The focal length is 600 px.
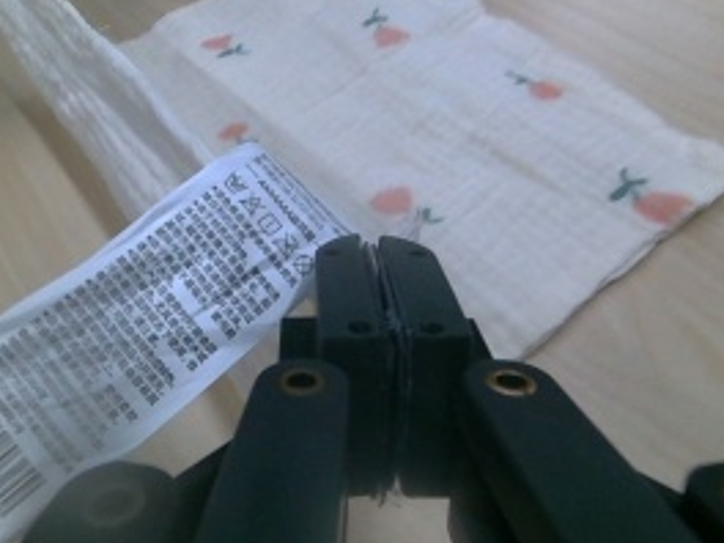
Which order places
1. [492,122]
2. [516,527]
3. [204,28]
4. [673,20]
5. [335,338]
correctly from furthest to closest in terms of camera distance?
1. [204,28]
2. [673,20]
3. [492,122]
4. [335,338]
5. [516,527]

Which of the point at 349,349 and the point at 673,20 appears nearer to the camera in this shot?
the point at 349,349

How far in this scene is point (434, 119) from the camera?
0.26 meters

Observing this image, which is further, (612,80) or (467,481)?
(612,80)

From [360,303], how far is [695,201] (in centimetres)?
18.2

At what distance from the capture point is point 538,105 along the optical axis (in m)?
0.26

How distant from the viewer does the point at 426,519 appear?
0.547 feet

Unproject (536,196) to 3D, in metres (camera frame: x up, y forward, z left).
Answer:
(0.029, 0.230, -0.065)

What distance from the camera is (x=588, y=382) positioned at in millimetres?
186

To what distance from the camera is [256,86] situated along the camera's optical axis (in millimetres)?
289

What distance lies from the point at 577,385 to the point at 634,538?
5.65 inches

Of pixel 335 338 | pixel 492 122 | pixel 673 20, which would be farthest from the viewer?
pixel 673 20

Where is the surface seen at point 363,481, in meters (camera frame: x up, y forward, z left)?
(-0.028, 0.081, 0.000)

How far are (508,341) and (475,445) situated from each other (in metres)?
0.13

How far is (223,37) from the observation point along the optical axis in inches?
12.53

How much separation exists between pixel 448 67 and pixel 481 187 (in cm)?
7.9

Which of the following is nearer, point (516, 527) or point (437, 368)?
point (516, 527)

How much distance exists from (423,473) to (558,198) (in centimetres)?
17.1

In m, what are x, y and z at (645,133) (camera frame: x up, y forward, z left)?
(0.055, 0.243, -0.112)

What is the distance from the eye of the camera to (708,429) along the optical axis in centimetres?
17.4

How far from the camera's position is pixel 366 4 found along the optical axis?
1.049ft

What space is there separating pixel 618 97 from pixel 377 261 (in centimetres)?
19.8

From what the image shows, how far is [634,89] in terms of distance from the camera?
0.26 meters
